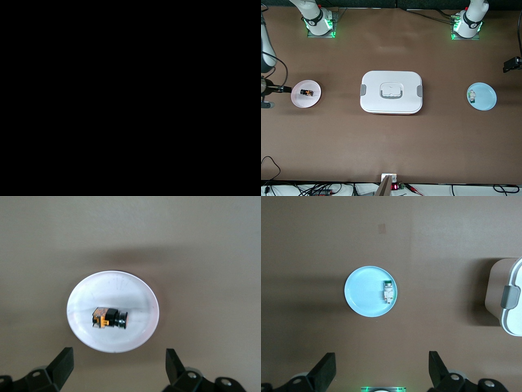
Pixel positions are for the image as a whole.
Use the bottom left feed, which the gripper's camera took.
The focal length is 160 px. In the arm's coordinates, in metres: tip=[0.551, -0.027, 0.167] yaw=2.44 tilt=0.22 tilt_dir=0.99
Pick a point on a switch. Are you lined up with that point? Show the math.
Switch: at (109, 318)
Going straight down, the gripper lands at: (123, 296)
Gap right in the picture ≈ -0.026 m
Gap up in the picture ≈ -0.033 m
Picture right, in the arm's axes = (cos(yaw), sin(yaw)) = (cos(2.44), sin(2.44)) = (-0.764, 0.645)
Picture up, in the arm's axes = (-sin(yaw), cos(yaw)) = (-0.645, -0.764)
Move = gap right · picture right + gap up · picture up = -0.026 · (-0.764, 0.645) + (-0.033) · (-0.645, -0.764) = (0.041, 0.008) m
Goal = tip + move = (0.551, -0.027) + (0.041, 0.008) = (0.592, -0.019) m
Distance to move = √(0.041² + 0.008²) = 0.042 m
Lined up (within 0.02 m)? 0.042 ≥ 0.02, so no
